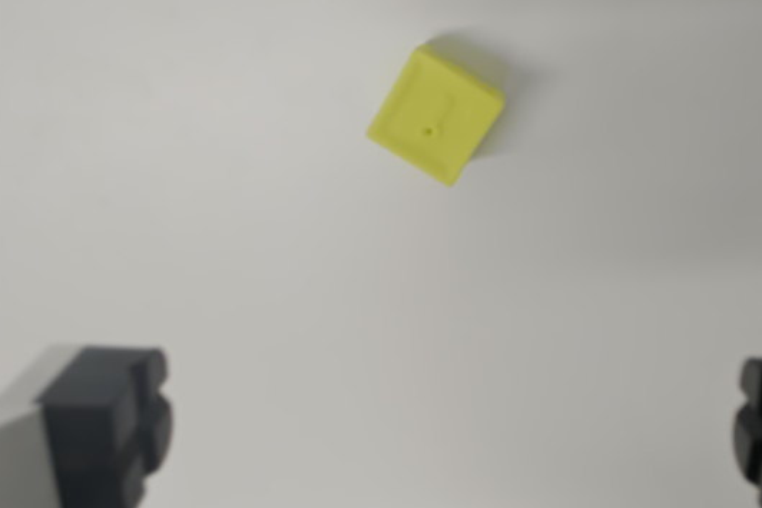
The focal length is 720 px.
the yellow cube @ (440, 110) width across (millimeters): 52
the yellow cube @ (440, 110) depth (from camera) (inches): 14.7
